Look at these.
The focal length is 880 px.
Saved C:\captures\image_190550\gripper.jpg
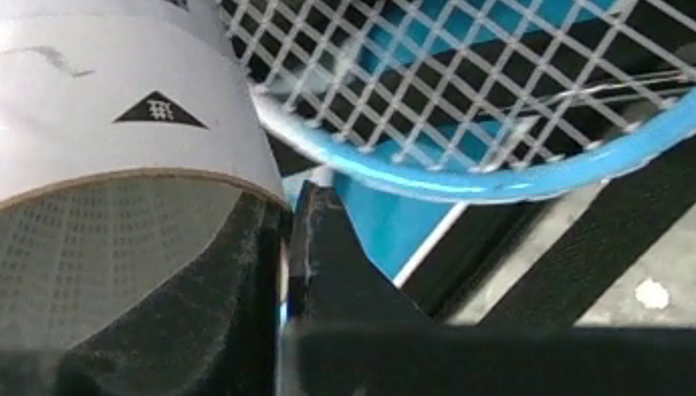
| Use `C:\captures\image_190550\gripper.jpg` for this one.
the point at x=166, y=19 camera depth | 5.4 inches |
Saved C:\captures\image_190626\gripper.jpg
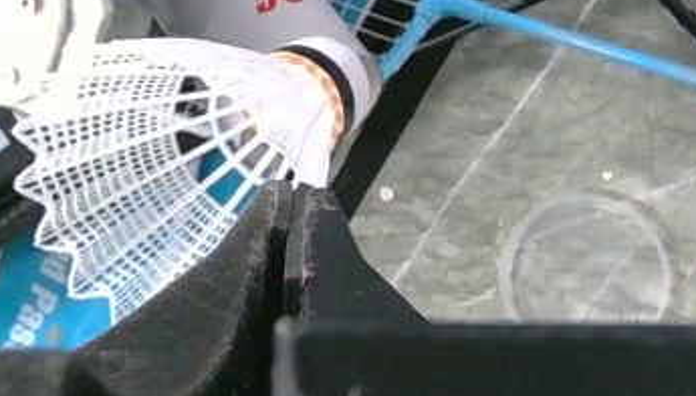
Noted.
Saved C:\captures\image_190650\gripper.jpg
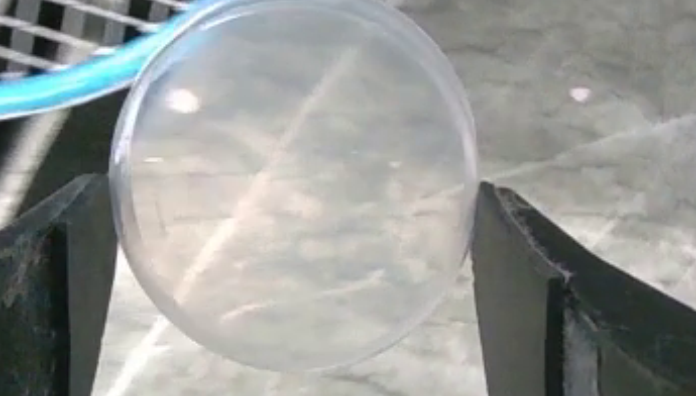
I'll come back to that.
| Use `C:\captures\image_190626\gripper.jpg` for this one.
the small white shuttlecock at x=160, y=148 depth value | 6.5 inches |
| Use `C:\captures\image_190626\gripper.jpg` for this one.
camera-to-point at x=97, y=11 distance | 9.0 inches |
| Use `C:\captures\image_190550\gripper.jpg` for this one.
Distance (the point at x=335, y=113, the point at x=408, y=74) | 1.0 inches |
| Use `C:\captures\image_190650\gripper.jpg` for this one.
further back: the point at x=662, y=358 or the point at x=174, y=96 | the point at x=174, y=96 |
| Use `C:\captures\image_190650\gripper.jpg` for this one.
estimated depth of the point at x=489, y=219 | 5.0 inches |
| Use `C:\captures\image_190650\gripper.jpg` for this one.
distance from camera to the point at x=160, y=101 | 5.5 inches |
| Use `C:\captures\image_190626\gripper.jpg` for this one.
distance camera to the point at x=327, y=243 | 4.5 inches |
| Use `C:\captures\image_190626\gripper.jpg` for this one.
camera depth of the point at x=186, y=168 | 6.5 inches |
